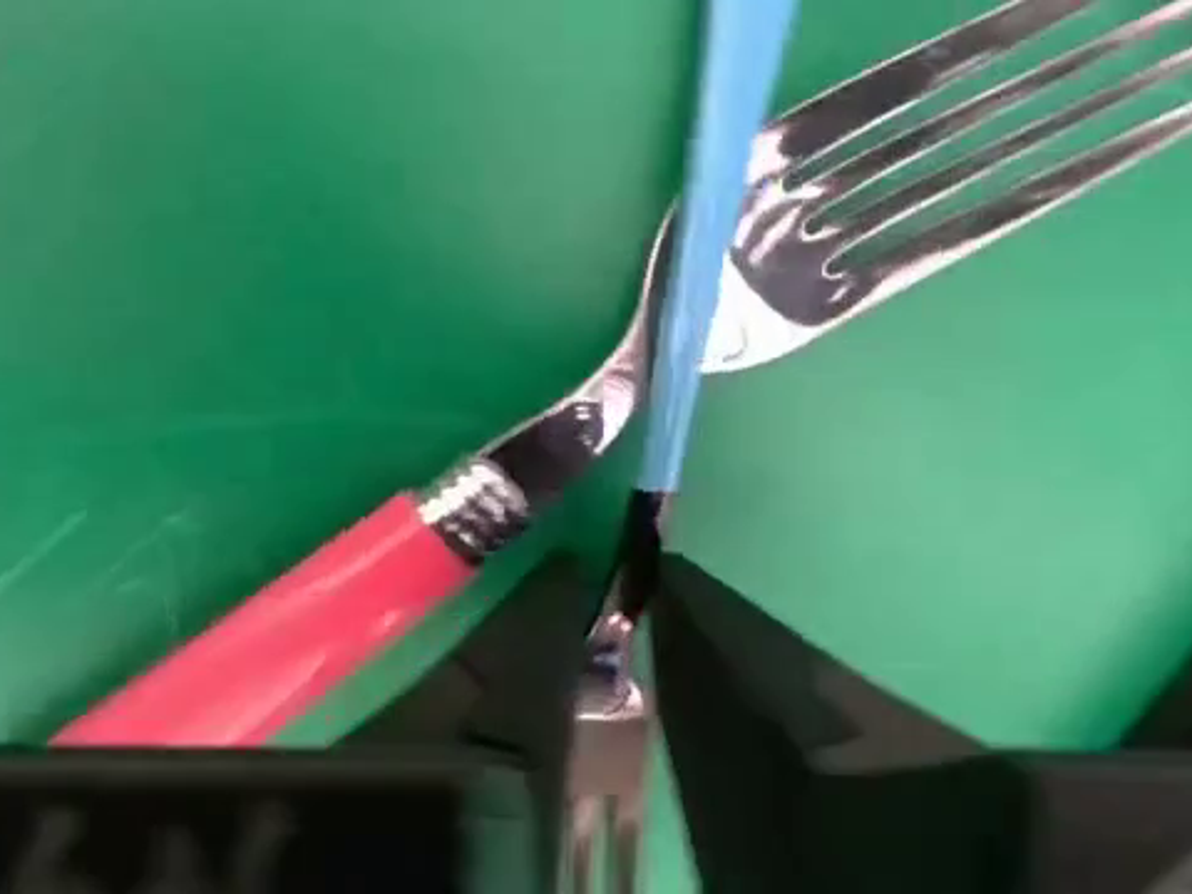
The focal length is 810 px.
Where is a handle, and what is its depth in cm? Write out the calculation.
Pixel: (239, 681)
Edge pixels: (233, 612), (302, 712)
Span in pixels = sqrt((302 - 233)^2 + (712 - 612)^2) = 121 px
Physical span ≈ 1.3 cm
Distance from the camera = focal length * physical span / span in pixels = 810 * 1.3 / 121 = 8.7 cm
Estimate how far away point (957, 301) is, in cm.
9.2
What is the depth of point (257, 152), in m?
0.071
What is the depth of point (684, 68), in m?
0.077
